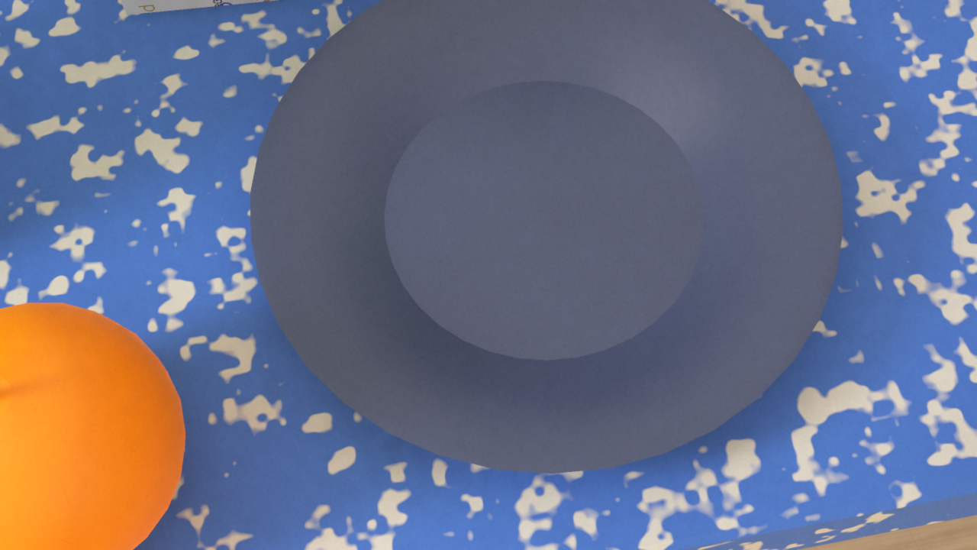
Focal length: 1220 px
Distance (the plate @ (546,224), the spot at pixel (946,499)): 12.0 cm.
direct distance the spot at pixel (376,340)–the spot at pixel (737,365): 8.8 cm.
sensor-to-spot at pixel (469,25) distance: 34.2 cm.
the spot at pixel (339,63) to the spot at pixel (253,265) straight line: 6.0 cm.
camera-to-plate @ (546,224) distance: 32.3 cm.
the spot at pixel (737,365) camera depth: 29.2 cm.
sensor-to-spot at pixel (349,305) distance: 30.5 cm.
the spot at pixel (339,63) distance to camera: 33.3 cm.
